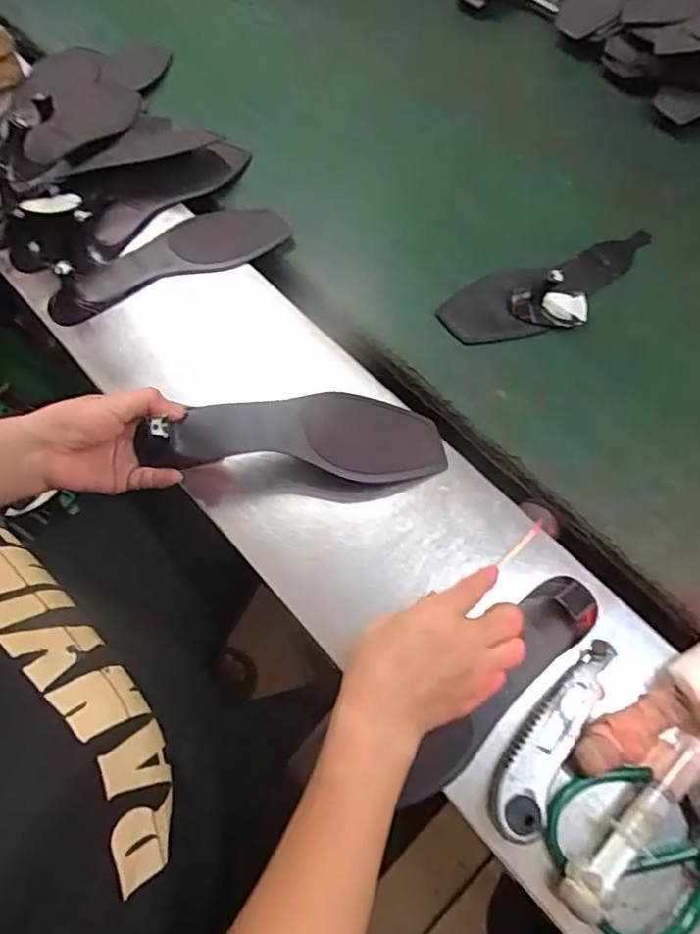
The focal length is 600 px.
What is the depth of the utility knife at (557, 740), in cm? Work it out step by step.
Opposite edges: (595, 639), (503, 838)
Real size across the view ≈ 15.1 cm
Size in the image = √((595 − 503)² + (838 − 639)²) = 219 px
Distance = focal length × real size ÷ size in the image = 600 × 15.1 ÷ 219 = 41.4 cm
